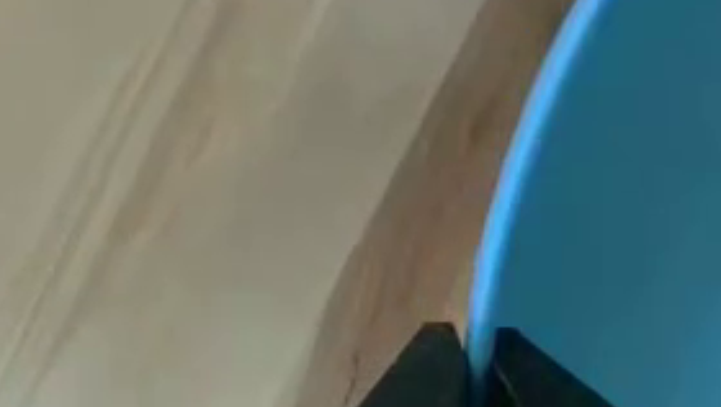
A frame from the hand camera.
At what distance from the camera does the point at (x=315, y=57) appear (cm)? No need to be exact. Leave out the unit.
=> 27
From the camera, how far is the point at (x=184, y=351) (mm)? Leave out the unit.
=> 264
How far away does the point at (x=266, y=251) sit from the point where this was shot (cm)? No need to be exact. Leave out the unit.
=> 27
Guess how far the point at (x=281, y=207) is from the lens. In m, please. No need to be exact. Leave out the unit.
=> 0.27
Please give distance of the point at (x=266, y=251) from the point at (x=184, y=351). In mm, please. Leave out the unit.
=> 41
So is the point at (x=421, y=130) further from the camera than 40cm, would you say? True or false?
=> False.
